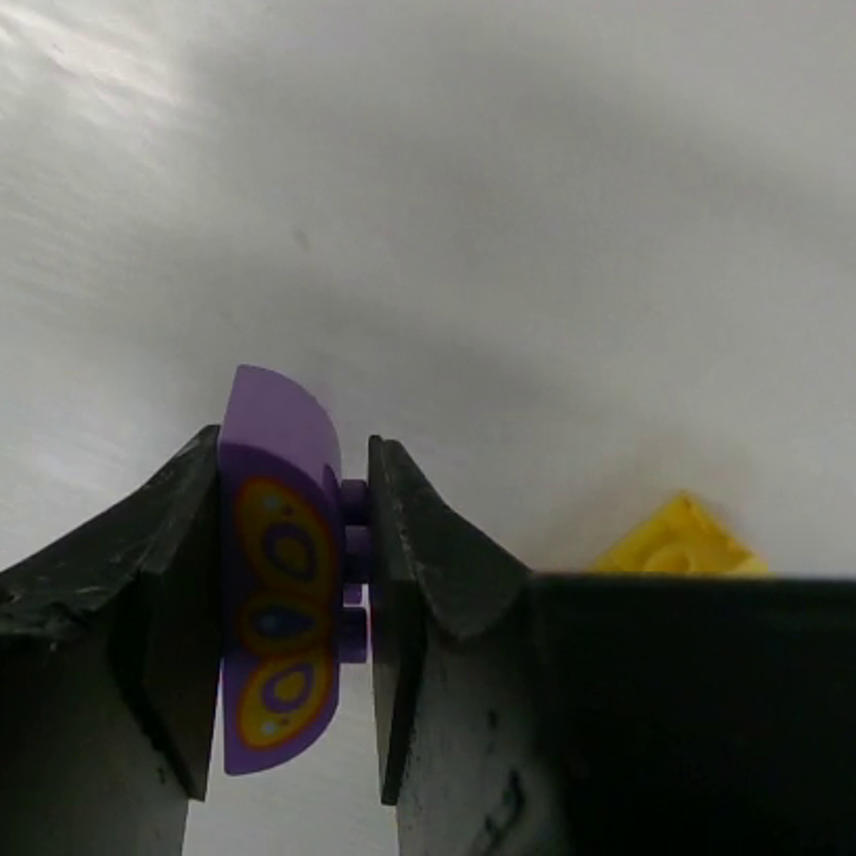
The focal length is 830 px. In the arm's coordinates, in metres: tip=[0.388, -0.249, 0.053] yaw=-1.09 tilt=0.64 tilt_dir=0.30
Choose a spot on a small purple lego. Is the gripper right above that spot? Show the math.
Small purple lego: at (287, 553)
Going straight down, the gripper lands at: (299, 453)
Error right in the image ≈ -0.005 m
Error up in the image ≈ -0.007 m
Image right, in the arm's axes = (cos(yaw), sin(yaw)) = (cos(-1.09), sin(-1.09)) = (0.462, -0.887)
Image up, in the arm's axes = (-sin(yaw), cos(yaw)) = (0.887, 0.462)
Move = error right × image right + error up × image up = -0.005 × (0.462, -0.887) + (-0.007) × (0.887, 0.462) = (-0.009, 0.001) m
Goal = tip + move = (0.388, -0.249) + (-0.009, 0.001) = (0.379, -0.248) m
Length of the move = √((-0.009)² + 0.001²) = 0.009 m
Lined up (within 0.02 m)? 0.009 < 0.02, so yes
